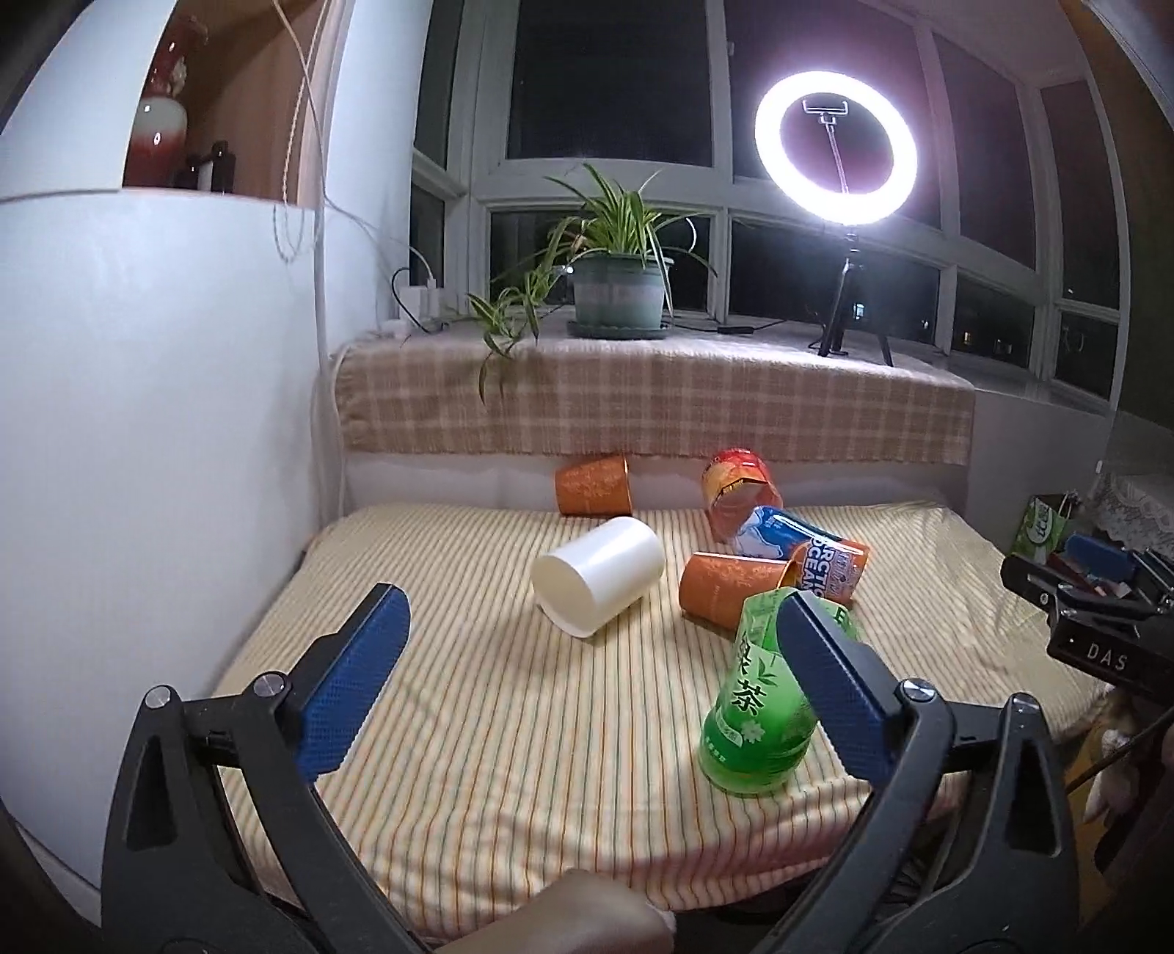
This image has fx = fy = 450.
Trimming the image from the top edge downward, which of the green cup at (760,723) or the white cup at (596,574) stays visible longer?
the green cup

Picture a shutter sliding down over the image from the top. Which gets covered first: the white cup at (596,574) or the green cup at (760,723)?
the white cup

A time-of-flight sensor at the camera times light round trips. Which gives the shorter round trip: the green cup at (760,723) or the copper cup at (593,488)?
the green cup

